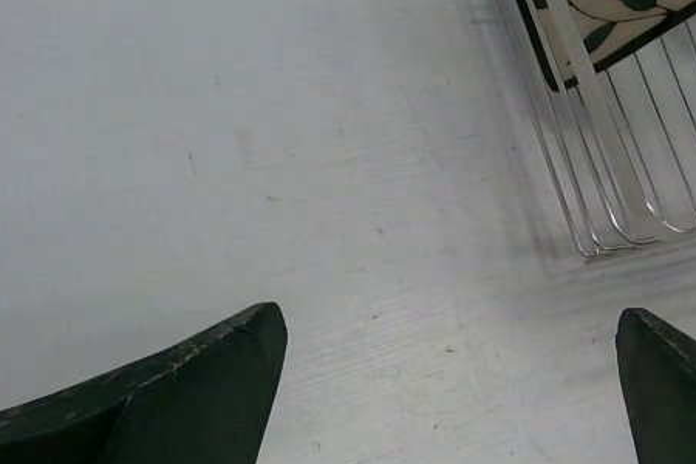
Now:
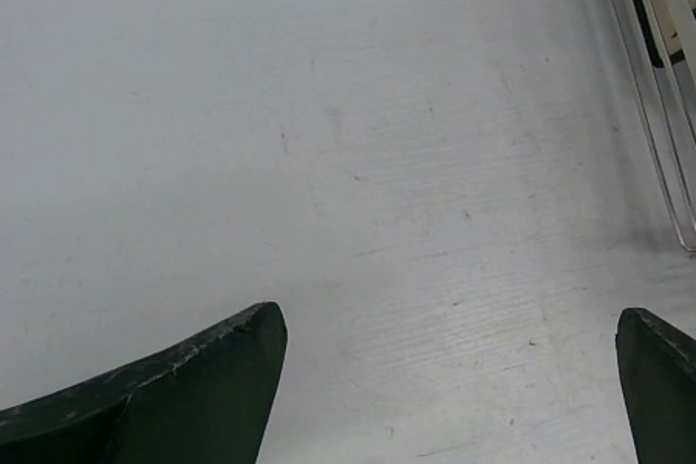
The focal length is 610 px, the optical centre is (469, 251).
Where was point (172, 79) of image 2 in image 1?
[64, 99]
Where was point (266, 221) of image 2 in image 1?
[177, 244]
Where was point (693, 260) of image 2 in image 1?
[589, 265]
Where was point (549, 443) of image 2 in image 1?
[471, 443]
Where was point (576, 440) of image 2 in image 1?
[495, 438]
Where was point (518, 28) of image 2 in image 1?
[420, 52]
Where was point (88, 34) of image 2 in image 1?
out of view
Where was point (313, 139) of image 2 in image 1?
[222, 160]
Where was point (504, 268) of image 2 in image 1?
[420, 280]
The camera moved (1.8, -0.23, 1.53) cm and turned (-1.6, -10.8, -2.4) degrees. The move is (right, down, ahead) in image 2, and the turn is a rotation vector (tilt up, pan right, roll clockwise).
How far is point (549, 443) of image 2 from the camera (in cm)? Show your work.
Match in image 1: (471, 443)
Lens distortion: small
Corrected for the turn = (471, 443) rotated by (1.6, 10.8, 2.4) degrees = (579, 430)
Disparity in x = 579 − 549 = 30 px
Pixels from centre = 579 − 469 = 110 px
Depth = (focal length × move right − pixels from centre × move ahead) ÷ disparity = (610 × 1.8 − 110 × 1.53) ÷ 30 = (1098 − 168.3) ÷ 30 = 929.7 ÷ 30 = 31.0 cm
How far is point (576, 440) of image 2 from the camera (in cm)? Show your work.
Match in image 1: (495, 438)
Lens distortion: small
Corrected for the turn = (495, 438) rotated by (1.6, 10.8, 2.4) degrees = (604, 427)
Disparity in x = 604 − 576 = 28 px
Pixels from centre = 604 − 469 = 135 px
Depth = (focal length × move right − pixels from centre × move ahead) ÷ disparity = (610 × 1.8 − 135 × 1.53) ÷ 28 = (1098 − 206.55) ÷ 28 = 891.45 ÷ 28 = 31.8 cm
